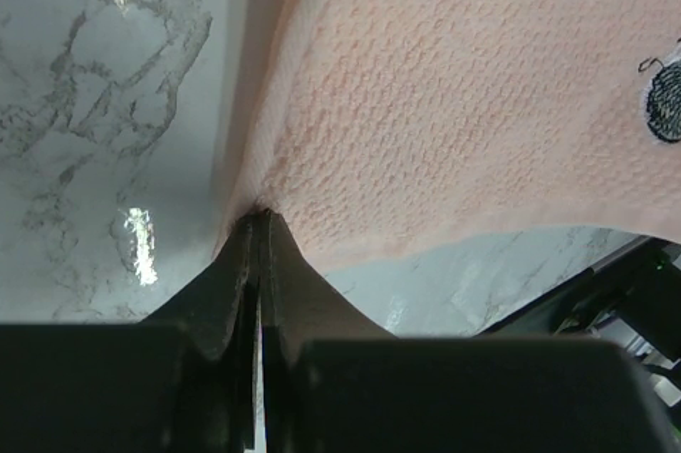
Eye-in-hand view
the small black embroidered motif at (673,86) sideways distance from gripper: 14.7 cm right.
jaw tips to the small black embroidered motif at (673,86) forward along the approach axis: 6.4 cm.
